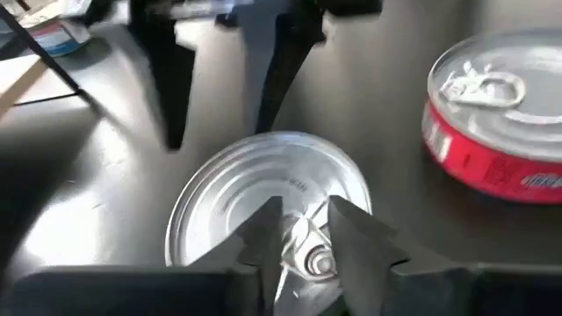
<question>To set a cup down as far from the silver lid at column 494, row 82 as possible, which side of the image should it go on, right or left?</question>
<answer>Left</answer>
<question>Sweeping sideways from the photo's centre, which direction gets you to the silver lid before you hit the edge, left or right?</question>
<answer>Right</answer>
